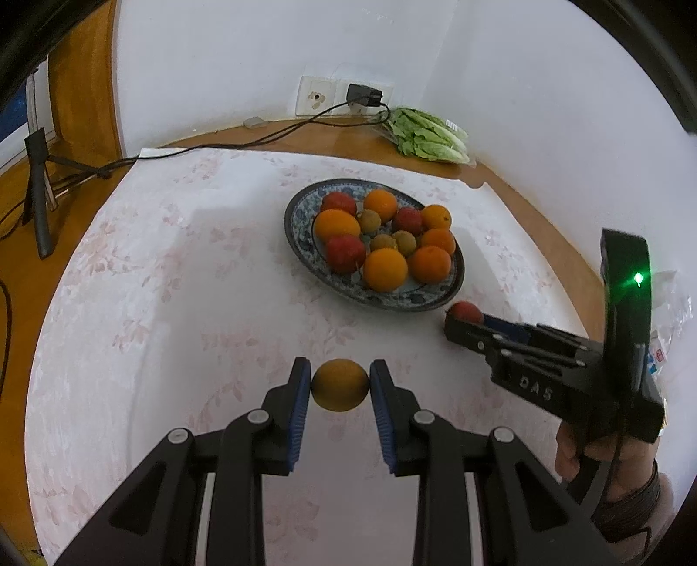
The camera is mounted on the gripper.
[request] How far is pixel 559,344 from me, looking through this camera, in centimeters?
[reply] Approx. 15 centimeters.
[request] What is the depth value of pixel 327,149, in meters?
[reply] Approx. 0.38 meters.
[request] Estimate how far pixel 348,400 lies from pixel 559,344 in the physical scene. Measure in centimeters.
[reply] Approx. 17 centimeters.
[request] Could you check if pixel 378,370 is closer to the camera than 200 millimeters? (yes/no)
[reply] Yes.
